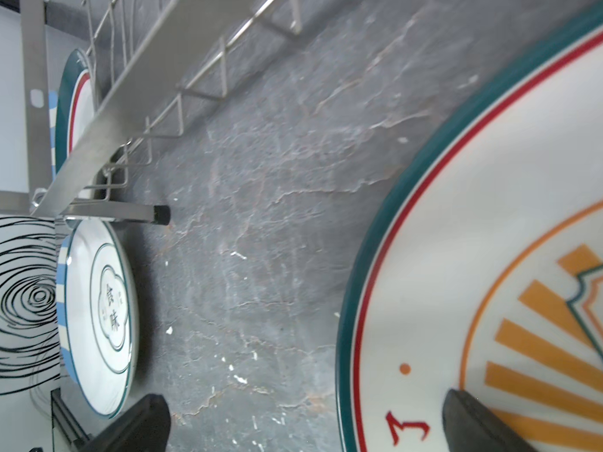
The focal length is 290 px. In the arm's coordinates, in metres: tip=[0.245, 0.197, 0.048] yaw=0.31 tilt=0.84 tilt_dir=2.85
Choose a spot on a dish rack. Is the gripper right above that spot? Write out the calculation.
Dish rack: at (190, 34)
Going straight down, the gripper lands at: (336, 383)
Gap right in the image ≈ 0.000 m
Gap up in the image ≈ 0.096 m
Image right, in the arm's axes = (cos(yaw), sin(yaw)) = (cos(0.31), sin(0.31)) = (0.952, 0.305)
Image up, in the arm's axes = (-sin(yaw), cos(yaw)) = (-0.305, 0.952)
Move = gap right * image right + gap up * image up = 0.000 * (0.952, 0.305) + 0.096 * (-0.305, 0.952) = (-0.029, 0.091) m
Goal = tip + move = (0.245, 0.197) + (-0.029, 0.091) = (0.216, 0.288) m
Length of the move = sqrt((-0.029)^2 + 0.091^2) = 0.096 m
Lined up (within 0.02 m)? 0.096 >= 0.02, so no
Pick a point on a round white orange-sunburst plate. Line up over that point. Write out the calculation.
Round white orange-sunburst plate: at (537, 289)
Going straight down, the gripper lands at: (336, 383)
Gap right in the image ≈ 0.059 m
Gap up in the image ≈ 0.039 m
Image right, in the arm's axes = (cos(yaw), sin(yaw)) = (cos(0.31), sin(0.31)) = (0.952, 0.305)
Image up, in the arm's axes = (-sin(yaw), cos(yaw)) = (-0.305, 0.952)
Move = gap right * image right + gap up * image up = 0.059 * (0.952, 0.305) + 0.039 * (-0.305, 0.952) = (0.044, 0.055) m
Goal = tip + move = (0.245, 0.197) + (0.044, 0.055) = (0.289, 0.252) m
Length of the move = sqrt(0.044^2 + 0.055^2) = 0.070 m
Lined up before moving (within 0.02 m)? 0.070 >= 0.02, so no
